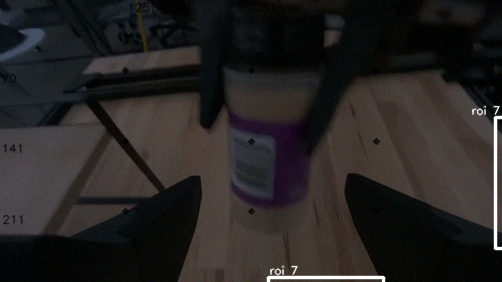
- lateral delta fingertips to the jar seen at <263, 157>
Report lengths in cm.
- 0.6 cm left
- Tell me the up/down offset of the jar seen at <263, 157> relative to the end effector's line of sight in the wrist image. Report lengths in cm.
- 0.8 cm up
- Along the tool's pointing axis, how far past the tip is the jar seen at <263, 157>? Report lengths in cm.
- roughly 1.4 cm
